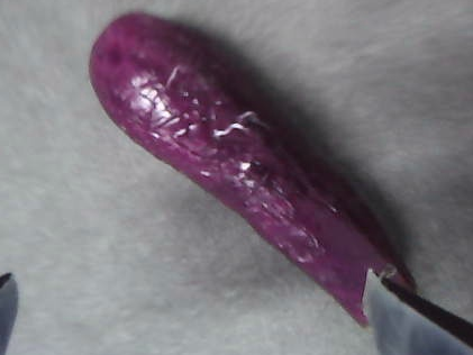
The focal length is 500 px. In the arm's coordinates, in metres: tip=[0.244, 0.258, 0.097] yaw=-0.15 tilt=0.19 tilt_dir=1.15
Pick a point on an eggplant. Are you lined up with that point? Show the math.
Eggplant: pixel (246, 163)
Going straight down, the gripper lands at: (188, 223)
Error right in the picture ≈ 0.017 m
Error up in the picture ≈ 0.030 m
Picture right, in the arm's axes = (cos(yaw), sin(yaw)) = (cos(-0.15), sin(-0.15)) = (0.989, -0.149)
Picture up, in the arm's axes = (-sin(yaw), cos(yaw)) = (0.149, 0.989)
Move = error right × picture right + error up × picture up = 0.017 × (0.989, -0.149) + 0.030 × (0.149, 0.989) = (0.021, 0.027) m
New position = tip + move = (0.244, 0.258) + (0.021, 0.027) = (0.265, 0.285) m
Distance to move = √(0.021² + 0.027²) = 0.034 m
Lined up (within 0.02 m)? 0.034 ≥ 0.02, so no
